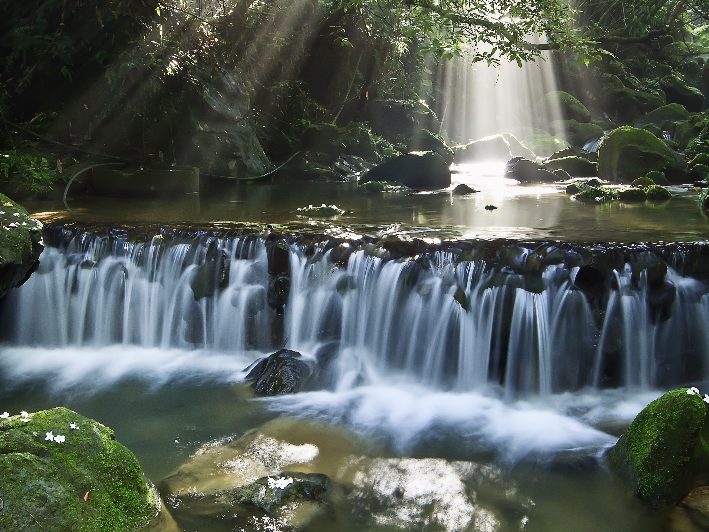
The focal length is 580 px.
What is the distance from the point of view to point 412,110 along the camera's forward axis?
26.8 meters

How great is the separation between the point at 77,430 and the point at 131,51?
11115 millimetres

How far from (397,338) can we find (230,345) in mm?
2043

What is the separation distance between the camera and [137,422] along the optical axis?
17.3ft

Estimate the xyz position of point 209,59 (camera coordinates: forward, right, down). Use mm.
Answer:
(14589, -3649, -5202)

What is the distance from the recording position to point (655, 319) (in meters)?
5.84

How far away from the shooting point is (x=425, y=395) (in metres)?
5.87

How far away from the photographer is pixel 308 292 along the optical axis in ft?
22.5

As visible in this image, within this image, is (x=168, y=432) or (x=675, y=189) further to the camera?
(x=675, y=189)

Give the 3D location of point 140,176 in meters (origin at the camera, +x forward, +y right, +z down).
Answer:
(12.08, -4.47, -1.87)

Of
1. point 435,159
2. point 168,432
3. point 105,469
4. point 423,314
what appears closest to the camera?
point 105,469

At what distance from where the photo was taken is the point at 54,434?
3.30 m

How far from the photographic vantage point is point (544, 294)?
235 inches

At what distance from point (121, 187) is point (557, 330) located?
9.53m

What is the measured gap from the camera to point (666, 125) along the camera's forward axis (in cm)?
2593

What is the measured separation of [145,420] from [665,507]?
14.0ft

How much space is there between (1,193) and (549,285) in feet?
20.3

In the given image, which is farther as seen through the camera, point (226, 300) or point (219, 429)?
point (226, 300)

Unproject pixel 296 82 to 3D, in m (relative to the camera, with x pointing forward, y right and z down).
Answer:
(19.45, -1.94, -6.17)

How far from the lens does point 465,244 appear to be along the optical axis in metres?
6.65

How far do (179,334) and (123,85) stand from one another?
795 cm

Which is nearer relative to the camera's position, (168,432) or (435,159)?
(168,432)

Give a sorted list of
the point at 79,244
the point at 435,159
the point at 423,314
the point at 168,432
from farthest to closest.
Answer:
the point at 435,159
the point at 79,244
the point at 423,314
the point at 168,432
